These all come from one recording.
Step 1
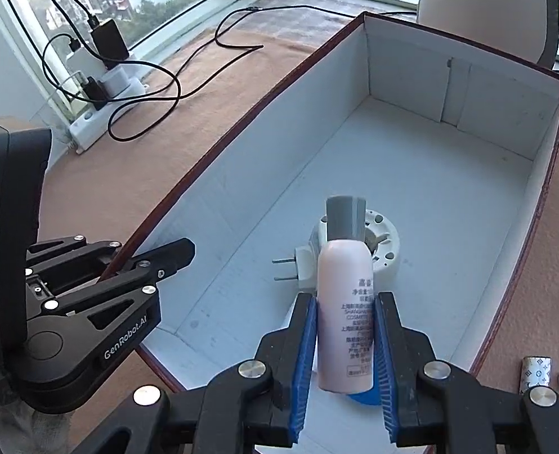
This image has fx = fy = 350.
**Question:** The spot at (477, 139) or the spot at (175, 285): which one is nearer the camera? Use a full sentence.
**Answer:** Of the spot at (477, 139) and the spot at (175, 285), the one in front from the camera's view is the spot at (175, 285).

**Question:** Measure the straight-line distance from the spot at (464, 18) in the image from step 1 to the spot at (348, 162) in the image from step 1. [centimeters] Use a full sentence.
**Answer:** As the crow flies, the spot at (464, 18) in the image from step 1 to the spot at (348, 162) in the image from step 1 is 21.6 cm.

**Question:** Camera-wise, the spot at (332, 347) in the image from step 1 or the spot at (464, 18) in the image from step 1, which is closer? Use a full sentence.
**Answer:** Comparing how far the spot at (332, 347) in the image from step 1 and the spot at (464, 18) in the image from step 1 are from the camera, the nearer is the spot at (332, 347) in the image from step 1.

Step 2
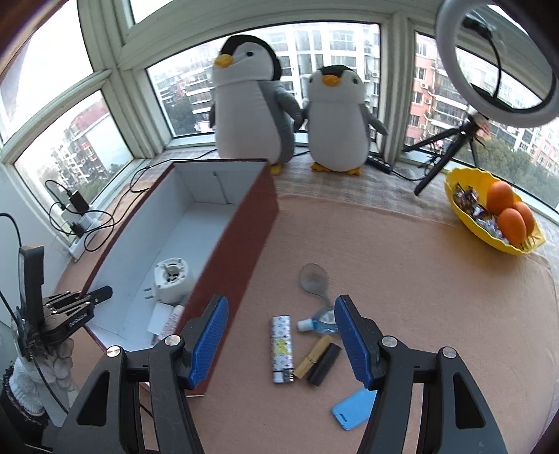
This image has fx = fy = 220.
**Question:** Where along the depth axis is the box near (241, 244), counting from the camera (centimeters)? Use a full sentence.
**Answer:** As far as I can tell, the box near (241, 244) is 25.3 cm from the camera.

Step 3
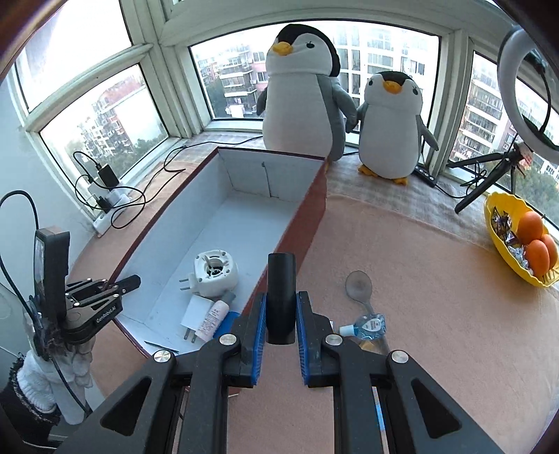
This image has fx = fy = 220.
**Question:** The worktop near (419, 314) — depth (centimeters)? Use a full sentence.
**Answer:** From where the picture was taken, the worktop near (419, 314) is about 23.4 cm away.

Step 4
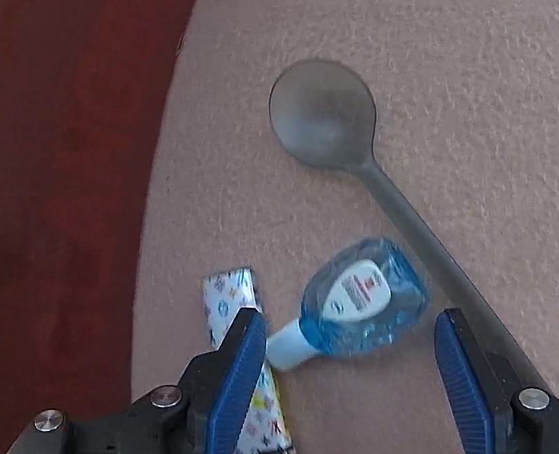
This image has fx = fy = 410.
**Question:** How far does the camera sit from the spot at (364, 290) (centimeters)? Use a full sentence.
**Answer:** The spot at (364, 290) is at a depth of 11.3 cm.

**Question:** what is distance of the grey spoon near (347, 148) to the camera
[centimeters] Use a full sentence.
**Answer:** As far as I can tell, the grey spoon near (347, 148) is 13.7 cm from the camera.

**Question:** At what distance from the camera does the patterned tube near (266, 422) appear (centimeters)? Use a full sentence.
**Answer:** The patterned tube near (266, 422) appears at a camera distance of 13.2 cm.

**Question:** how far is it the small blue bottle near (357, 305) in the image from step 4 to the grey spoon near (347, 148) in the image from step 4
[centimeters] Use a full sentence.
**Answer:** distance from the small blue bottle near (357, 305) in the image from step 4 to the grey spoon near (347, 148) in the image from step 4 is roughly 5.4 cm

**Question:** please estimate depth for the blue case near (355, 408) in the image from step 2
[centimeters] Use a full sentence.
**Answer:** The camera depth at the blue case near (355, 408) in the image from step 2 is 17.5 cm.

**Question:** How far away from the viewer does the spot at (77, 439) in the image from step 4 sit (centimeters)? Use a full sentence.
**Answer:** The distance from the camera to the spot at (77, 439) in the image from step 4 is 7.4 cm.

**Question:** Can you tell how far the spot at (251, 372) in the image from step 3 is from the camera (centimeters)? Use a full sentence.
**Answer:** The distance from the camera to the spot at (251, 372) in the image from step 3 is 6.5 cm.

